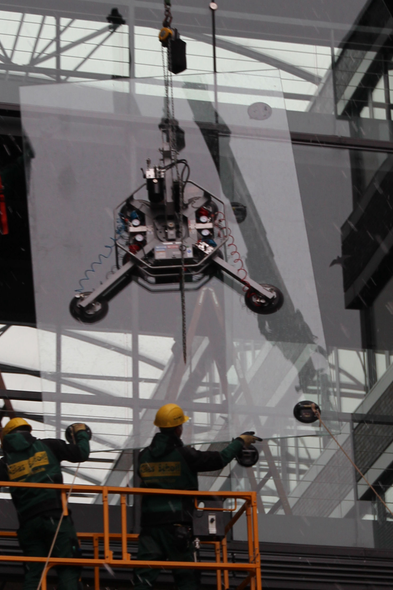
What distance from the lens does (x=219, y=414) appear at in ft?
54.7

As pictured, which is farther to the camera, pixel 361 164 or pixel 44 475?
pixel 361 164

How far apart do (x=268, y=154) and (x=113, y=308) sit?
2795 mm

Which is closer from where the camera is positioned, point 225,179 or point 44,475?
point 44,475

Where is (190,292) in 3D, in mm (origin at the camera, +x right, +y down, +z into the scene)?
(-69, -25, 17698)

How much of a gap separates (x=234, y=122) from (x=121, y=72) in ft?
4.87

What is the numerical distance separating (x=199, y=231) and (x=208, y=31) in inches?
106

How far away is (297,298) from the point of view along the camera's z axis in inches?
695

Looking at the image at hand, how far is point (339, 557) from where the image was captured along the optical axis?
615 inches

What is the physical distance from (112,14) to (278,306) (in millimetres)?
4275

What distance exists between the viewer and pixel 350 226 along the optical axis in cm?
1818

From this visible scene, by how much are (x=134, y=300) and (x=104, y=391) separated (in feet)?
4.47

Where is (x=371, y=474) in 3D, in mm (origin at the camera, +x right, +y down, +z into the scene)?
(1895, 1935, 16479)

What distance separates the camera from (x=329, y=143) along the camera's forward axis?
18.5 meters

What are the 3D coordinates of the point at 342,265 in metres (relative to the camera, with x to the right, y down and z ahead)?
(1.70, -0.34, 17.86)

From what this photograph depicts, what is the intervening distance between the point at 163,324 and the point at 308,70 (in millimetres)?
3892

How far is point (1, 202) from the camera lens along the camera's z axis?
1729 centimetres

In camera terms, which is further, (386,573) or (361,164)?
(361,164)

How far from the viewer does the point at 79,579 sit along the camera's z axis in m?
14.6

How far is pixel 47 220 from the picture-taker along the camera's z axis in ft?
57.7

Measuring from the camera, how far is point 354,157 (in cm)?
1853
